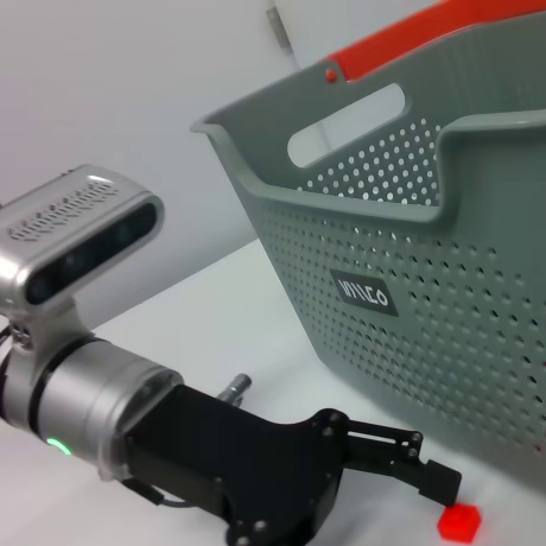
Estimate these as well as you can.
### Keeping the camera still, which direction would the grey-green storage bin located at (538, 299) have to move to be centred left-to-right in the image? Answer left or right.
left

### Image-space vertical direction needed to move the small red block located at (458, 525) onto the grey-green storage bin located at (538, 299): up or down?
up

### To get the small red block located at (458, 525) to the horizontal middle of the wrist-camera image, which way does it need to be moved sideways?
left

### if the fingers only open to 0.8 centimetres, is the small red block located at (458, 525) narrow enough for them?
no

